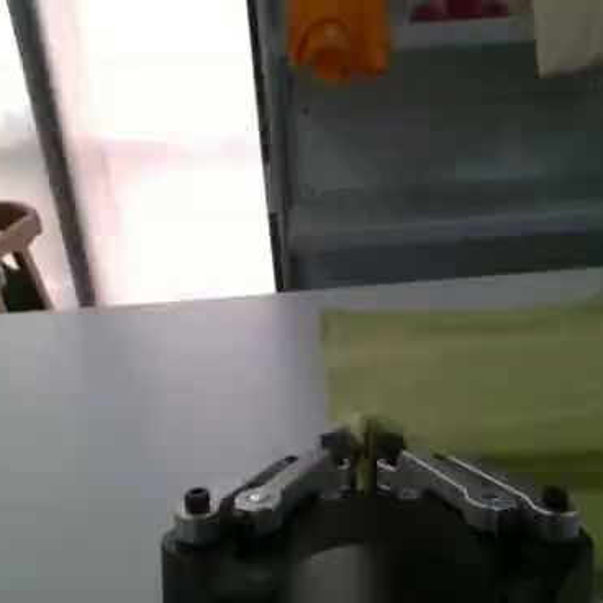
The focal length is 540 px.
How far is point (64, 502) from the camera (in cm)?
28.2
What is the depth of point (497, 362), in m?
0.390
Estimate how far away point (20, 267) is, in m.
1.419
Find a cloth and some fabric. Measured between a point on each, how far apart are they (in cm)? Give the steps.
Cloth: at (336, 28), depth ≈ 94.8 cm
Fabric: at (589, 30), depth ≈ 97.5 cm
Offset across the image ≈ 46.0 cm
Depth offset = 97.5 - 94.8 = 2.7 cm
Total distance = √(offset across the image² + depth offset²) = √(46.0² + 2.7²) = 46.1 cm
